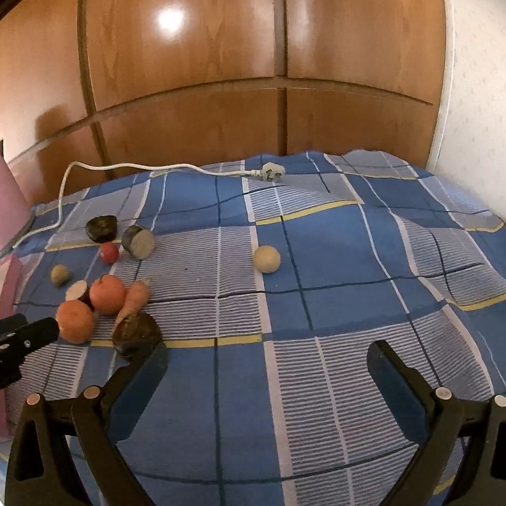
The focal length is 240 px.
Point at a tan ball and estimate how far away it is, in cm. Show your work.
Pixel: (266, 258)
Endpoints: (253, 259), (280, 259)
Size in pixels = 280 − 253 = 27 px
Physical size ≈ 2.6 cm
Depth = focal length × physical size / size in pixels = 240 × 2.6 / 27 = 23.1 cm
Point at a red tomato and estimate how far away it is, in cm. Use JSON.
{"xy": [109, 252], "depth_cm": 24.5}
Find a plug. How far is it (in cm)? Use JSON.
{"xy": [271, 171], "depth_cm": 35.7}
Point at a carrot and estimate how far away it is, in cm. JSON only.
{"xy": [137, 295], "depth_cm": 20.1}
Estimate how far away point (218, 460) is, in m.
0.12
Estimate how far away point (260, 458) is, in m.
0.12
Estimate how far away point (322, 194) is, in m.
0.29
